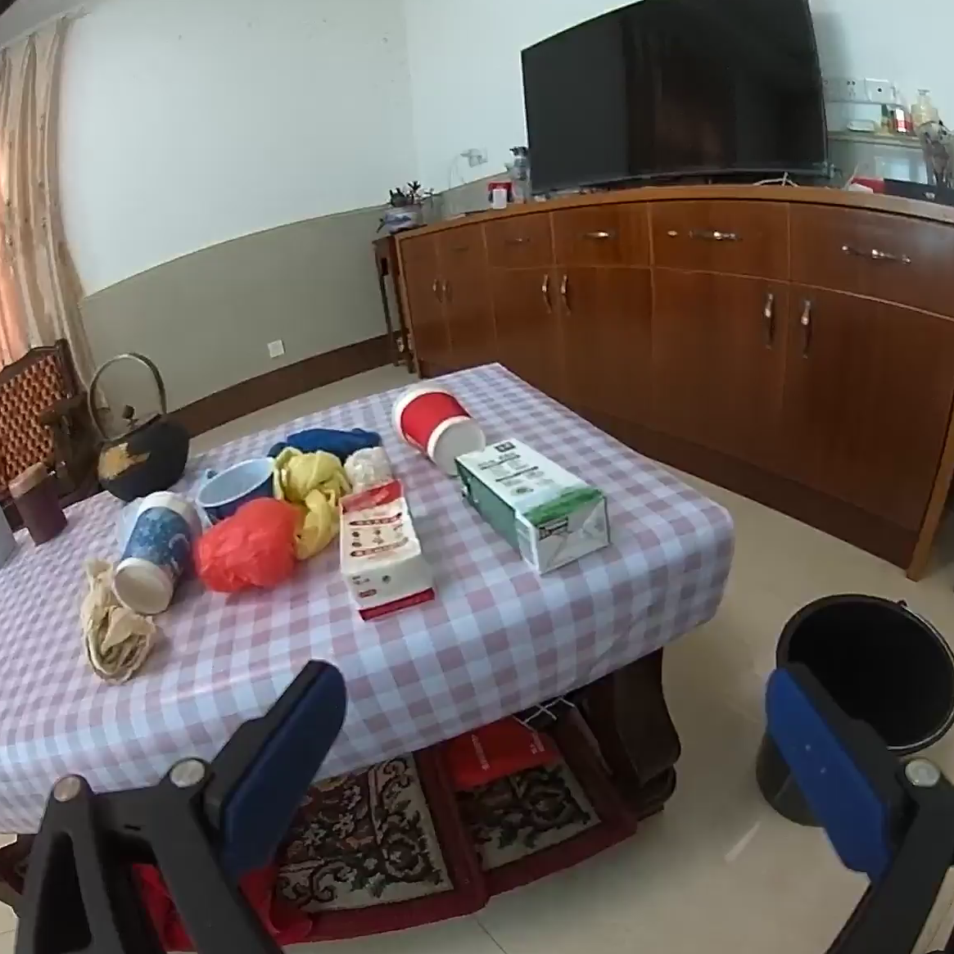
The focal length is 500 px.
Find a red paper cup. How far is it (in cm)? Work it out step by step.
Location: (431, 417)
Opposite edges: (416, 447), (460, 403)
Apparent span = √((460 - 416)² + (447 - 403)²) = 62 px
Physical span ≈ 5.6 cm
Distance from the camera = focal length × physical span / apparent span = 500 × 5.6 / 62 = 45.2 cm
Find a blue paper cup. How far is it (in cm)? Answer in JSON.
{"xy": [166, 528], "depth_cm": 31.8}
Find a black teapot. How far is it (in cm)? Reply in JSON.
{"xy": [144, 462], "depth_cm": 47.0}
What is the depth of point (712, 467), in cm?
126.1
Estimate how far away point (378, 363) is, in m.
2.764
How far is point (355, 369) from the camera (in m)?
2.689
